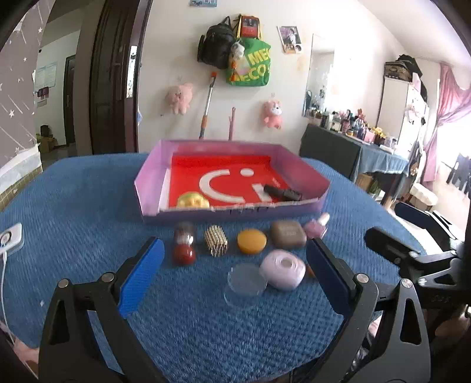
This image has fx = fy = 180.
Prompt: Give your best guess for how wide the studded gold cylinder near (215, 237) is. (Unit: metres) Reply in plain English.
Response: Measured across, the studded gold cylinder near (215, 237) comes to 0.025 m.

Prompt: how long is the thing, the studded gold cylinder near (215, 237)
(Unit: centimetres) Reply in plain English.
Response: The longest side of the studded gold cylinder near (215, 237) is approximately 3.9 cm.

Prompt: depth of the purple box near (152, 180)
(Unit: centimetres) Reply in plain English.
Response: Looking through the camera, the purple box near (152, 180) is about 32.0 cm away.

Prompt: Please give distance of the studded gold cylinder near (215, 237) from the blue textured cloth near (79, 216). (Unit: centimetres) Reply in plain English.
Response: Measured in 3D, the distance from the studded gold cylinder near (215, 237) to the blue textured cloth near (79, 216) is 24.1 cm.

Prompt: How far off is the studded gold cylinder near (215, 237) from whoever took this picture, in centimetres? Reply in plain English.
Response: The camera is separated from the studded gold cylinder near (215, 237) by 21.5 cm.

